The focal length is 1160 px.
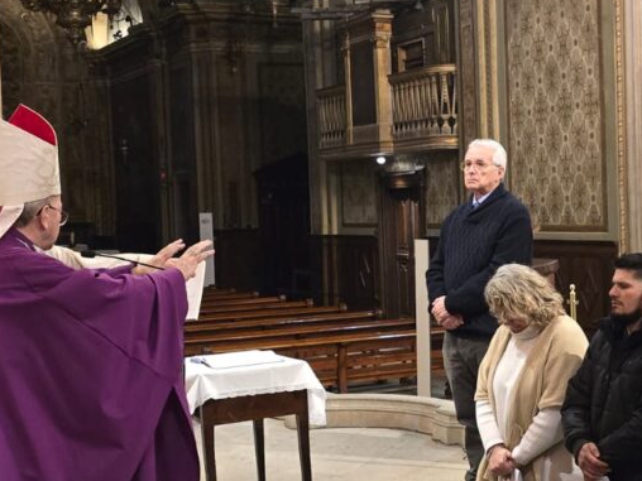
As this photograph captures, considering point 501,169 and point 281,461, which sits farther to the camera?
point 281,461

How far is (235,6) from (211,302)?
7972mm

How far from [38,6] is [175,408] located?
1492 cm

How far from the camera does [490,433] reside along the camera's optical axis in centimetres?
480

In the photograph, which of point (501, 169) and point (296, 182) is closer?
point (501, 169)

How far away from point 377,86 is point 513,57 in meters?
2.89

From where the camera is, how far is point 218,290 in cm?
1613

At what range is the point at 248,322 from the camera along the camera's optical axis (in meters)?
11.9

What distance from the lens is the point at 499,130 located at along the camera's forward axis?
1195 centimetres

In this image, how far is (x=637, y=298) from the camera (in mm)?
4148

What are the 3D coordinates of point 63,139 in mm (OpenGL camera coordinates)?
(-5397, 2138, -25328)

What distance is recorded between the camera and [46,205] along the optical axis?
3364 millimetres

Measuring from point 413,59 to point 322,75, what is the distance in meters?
2.46

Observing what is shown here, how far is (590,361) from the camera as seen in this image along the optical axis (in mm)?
4411

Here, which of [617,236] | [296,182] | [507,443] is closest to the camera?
[507,443]

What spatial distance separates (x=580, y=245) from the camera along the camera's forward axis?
1069 cm

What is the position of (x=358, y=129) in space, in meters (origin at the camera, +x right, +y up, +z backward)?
(0.48, 1.43, -14.96)

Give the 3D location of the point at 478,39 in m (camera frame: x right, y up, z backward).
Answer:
(1.64, 2.10, -12.02)

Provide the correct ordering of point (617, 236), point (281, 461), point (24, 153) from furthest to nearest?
point (617, 236) → point (281, 461) → point (24, 153)

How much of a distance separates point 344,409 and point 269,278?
12470 mm

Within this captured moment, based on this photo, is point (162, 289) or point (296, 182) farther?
point (296, 182)

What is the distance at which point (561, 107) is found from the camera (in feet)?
35.7

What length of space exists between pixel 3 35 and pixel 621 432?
77.3 feet
